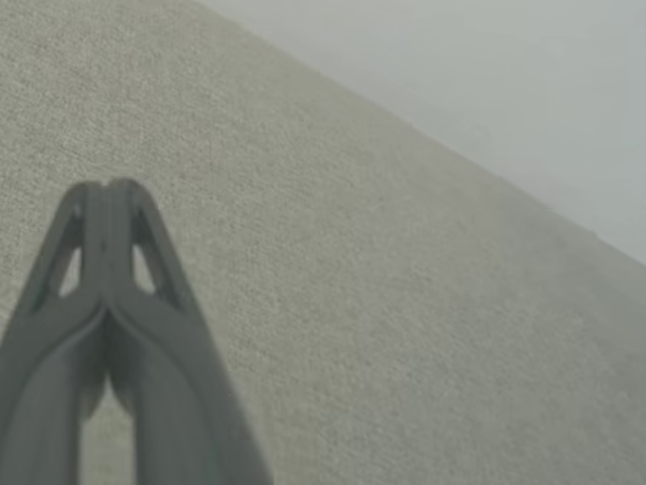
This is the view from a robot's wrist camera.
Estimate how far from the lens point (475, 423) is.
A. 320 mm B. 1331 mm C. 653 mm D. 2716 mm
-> A
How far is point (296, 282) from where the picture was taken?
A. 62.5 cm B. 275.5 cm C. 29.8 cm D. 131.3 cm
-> C
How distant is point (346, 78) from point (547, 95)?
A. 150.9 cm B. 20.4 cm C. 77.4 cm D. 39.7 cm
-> B
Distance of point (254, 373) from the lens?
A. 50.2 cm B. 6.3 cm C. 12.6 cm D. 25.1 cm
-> D
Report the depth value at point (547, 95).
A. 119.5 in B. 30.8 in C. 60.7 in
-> B
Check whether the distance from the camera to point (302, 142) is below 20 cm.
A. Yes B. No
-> B
